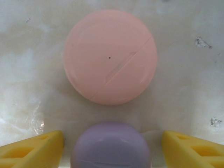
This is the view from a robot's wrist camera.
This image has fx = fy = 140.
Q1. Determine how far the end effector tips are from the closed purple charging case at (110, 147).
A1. 2.0 centimetres

